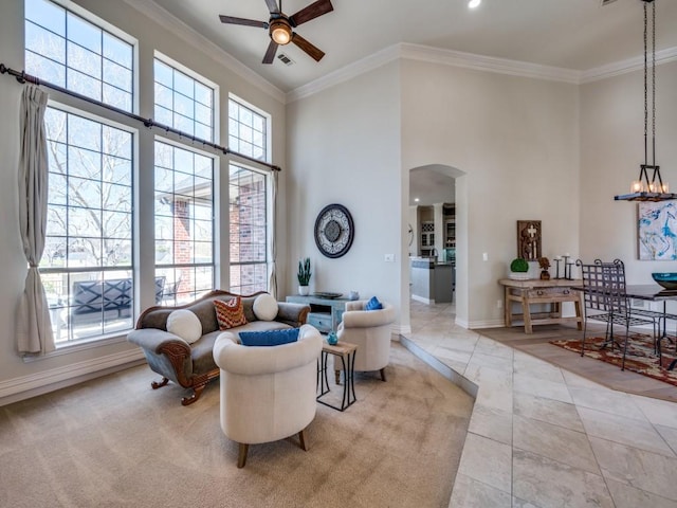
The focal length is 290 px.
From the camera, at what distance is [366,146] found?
16.6 feet

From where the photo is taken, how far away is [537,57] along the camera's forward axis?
477 cm

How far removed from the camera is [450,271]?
761 centimetres

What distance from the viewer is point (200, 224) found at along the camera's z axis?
4.62 m

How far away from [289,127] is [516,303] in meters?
5.48

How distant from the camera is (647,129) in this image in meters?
4.76

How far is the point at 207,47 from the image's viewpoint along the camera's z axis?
452cm

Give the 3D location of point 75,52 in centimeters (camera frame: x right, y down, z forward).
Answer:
(-297, -228, 331)

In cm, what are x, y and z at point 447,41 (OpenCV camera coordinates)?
(167, -323, 446)

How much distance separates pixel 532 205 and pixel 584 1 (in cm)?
271

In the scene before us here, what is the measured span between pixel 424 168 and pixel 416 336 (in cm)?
274

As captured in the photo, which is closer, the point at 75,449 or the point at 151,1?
the point at 75,449

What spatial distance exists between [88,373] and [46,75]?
324cm

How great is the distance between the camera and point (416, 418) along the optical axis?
8.33ft

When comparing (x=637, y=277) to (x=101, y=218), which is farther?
(x=637, y=277)

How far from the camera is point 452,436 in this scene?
90.3 inches

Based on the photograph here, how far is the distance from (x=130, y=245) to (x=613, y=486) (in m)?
4.92

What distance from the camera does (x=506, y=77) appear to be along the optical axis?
16.3 feet

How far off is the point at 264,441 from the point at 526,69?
21.2ft

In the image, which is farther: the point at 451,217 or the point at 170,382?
the point at 451,217

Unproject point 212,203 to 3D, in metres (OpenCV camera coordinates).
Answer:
(-2.07, -0.82, 4.79)

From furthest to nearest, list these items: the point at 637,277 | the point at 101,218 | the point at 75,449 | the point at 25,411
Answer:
the point at 637,277 > the point at 101,218 > the point at 25,411 > the point at 75,449

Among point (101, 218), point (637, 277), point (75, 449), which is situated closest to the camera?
point (75, 449)
